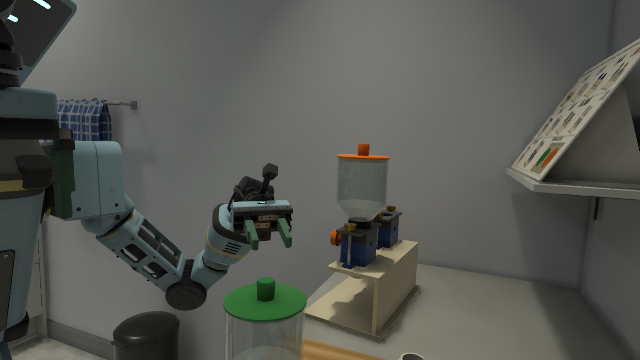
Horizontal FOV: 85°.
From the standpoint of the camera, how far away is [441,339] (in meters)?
0.716

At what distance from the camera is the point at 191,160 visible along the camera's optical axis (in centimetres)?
149.7

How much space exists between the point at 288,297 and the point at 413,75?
0.875 meters

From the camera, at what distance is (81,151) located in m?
0.638

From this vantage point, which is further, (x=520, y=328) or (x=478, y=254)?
(x=478, y=254)

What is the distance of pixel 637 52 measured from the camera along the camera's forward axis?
58.8 centimetres

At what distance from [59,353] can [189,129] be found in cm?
142.5

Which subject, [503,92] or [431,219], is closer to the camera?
[503,92]

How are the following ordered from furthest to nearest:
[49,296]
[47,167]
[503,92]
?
[49,296]
[503,92]
[47,167]

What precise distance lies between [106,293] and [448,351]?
174.0cm

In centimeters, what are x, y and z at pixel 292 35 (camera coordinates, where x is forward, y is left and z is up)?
(127.1, 9.9, 52.0)

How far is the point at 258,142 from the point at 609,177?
1.060m

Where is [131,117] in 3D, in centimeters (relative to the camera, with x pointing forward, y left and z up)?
(160.5, 85.7, 28.4)

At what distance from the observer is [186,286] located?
2.722 ft

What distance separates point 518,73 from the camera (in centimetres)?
101.7

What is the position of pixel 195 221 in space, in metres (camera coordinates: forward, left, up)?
(1.519, 0.536, -0.179)

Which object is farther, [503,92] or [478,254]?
[478,254]

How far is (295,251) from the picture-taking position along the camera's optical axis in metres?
1.347

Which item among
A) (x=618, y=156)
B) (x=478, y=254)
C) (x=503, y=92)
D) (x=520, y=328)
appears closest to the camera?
(x=618, y=156)

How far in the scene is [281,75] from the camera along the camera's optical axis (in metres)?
1.302

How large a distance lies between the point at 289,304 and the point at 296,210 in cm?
85.9

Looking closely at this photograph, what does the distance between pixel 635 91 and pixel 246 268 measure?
131.7 centimetres

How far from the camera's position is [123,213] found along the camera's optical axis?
700 millimetres
